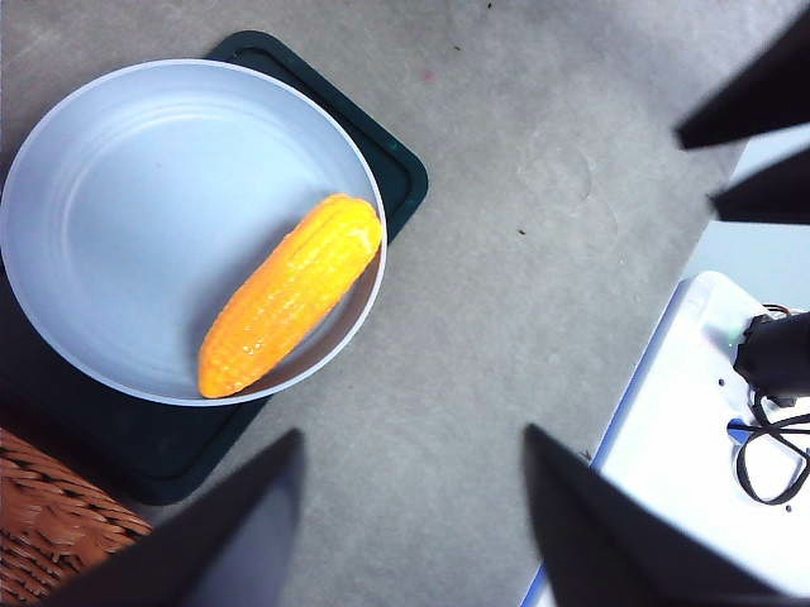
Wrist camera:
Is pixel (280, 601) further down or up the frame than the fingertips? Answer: Pixel (280, 601) is further down in the frame.
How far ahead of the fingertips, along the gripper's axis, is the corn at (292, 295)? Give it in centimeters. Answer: Around 18.0 cm to go.
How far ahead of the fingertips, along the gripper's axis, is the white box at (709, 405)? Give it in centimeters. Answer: Around 27.5 cm to go.
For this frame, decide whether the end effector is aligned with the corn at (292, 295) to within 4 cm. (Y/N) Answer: N.
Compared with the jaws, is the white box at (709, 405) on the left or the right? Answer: My answer: right.
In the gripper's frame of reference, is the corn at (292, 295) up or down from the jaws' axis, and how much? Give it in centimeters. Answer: The TCP, moving up or down in the gripper's frame to center on the corn at (292, 295), needs to go 3.1 cm down.
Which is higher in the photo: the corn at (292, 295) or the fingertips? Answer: In the photo, the corn at (292, 295) appears higher than the fingertips.
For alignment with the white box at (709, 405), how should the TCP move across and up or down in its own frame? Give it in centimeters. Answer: It's 22.0 cm right and 15.2 cm down in the gripper's frame.
